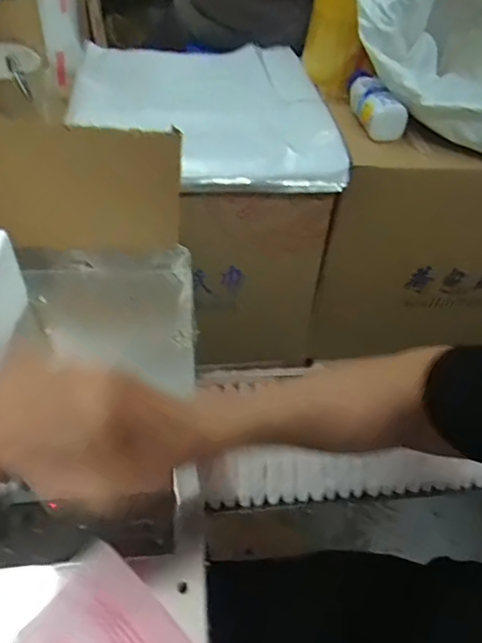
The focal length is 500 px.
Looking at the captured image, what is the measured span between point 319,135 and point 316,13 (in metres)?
0.21

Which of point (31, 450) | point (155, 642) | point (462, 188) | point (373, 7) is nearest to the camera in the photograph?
point (31, 450)

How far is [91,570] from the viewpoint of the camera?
0.33 meters

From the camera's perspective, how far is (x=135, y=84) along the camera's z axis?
0.66 m

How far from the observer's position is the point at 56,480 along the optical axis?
11.08 inches

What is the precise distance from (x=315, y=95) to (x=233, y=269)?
0.831 ft

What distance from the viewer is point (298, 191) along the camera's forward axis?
1.984ft

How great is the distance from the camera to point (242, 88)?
0.67 meters

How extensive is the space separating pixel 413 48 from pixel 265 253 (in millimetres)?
312

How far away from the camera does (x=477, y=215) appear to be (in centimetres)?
65.8

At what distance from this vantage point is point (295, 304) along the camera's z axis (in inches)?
31.02

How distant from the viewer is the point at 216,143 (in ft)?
1.95

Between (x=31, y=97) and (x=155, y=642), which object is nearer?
(x=155, y=642)

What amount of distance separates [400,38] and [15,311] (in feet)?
1.72

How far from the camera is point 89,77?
712 mm

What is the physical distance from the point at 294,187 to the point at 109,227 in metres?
0.23

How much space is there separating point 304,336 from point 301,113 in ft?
1.17

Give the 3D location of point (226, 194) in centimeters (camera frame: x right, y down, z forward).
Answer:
(-1.8, -15.5, 60.8)

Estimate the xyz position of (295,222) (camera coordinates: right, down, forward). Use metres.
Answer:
(0.073, -0.132, 0.666)

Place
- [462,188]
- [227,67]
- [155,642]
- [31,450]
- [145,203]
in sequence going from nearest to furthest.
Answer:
[31,450]
[155,642]
[145,203]
[462,188]
[227,67]

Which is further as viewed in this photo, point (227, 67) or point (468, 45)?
point (227, 67)

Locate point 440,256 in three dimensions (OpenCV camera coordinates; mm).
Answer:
(284, -93, 711)
